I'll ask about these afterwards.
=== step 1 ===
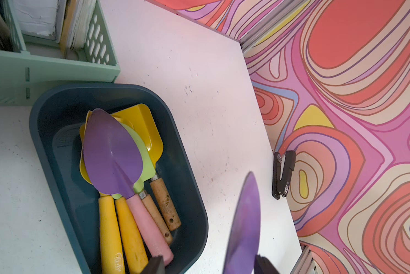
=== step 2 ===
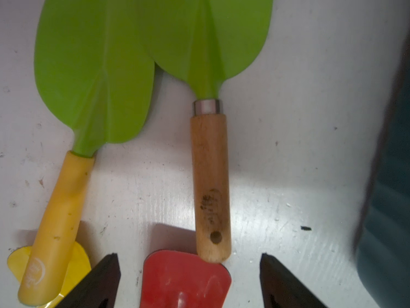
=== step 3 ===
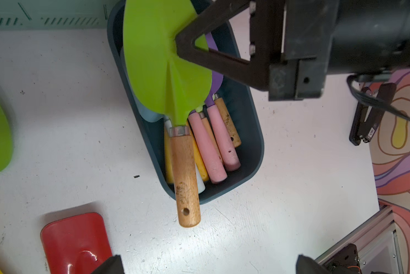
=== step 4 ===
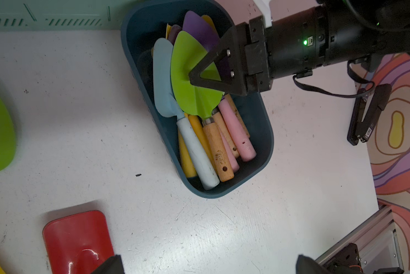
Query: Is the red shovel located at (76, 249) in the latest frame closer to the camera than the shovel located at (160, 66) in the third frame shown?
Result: Nope.
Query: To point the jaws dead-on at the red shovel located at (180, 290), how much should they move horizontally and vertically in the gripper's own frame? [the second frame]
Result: 0.6 centimeters to the left, 6.2 centimeters down.
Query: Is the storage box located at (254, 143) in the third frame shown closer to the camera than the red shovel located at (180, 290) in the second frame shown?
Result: Nope.
